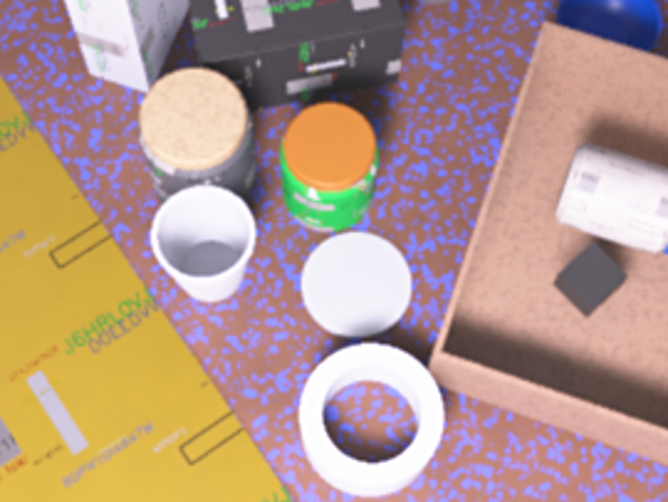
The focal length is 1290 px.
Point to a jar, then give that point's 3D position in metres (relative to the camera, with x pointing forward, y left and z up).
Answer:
[330,166], at (0.982, 0.003, 0.064)

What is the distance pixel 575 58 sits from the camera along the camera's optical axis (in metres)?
1.08

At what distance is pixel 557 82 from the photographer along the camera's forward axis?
1115mm

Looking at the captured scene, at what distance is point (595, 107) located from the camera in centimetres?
110.8

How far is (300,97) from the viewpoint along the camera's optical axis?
1.10 metres

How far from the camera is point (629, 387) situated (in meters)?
1.02

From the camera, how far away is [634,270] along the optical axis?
3.471ft

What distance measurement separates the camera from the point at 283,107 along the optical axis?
1.11 metres

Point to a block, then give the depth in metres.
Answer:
[590,280], 1.023 metres

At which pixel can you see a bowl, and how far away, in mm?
(612, 11), 1137 mm

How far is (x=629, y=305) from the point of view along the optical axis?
1.05m
